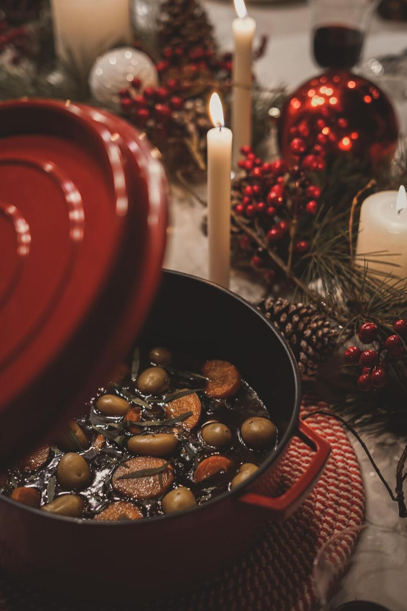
- camera proximity the red glass ornament seen at (x=339, y=118) vs the pine cone seen at (x=302, y=332): pine cone
- camera proximity the white glass ornament seen at (x=120, y=74) vs the point at (x=288, y=195): point at (x=288, y=195)
- camera proximity the orange carrot slice seen at (x=144, y=481) vs the berry sprig seen at (x=273, y=208): orange carrot slice
- camera proximity the white pillar candle seen at (x=219, y=194) vs the point at (x=95, y=485): point at (x=95, y=485)
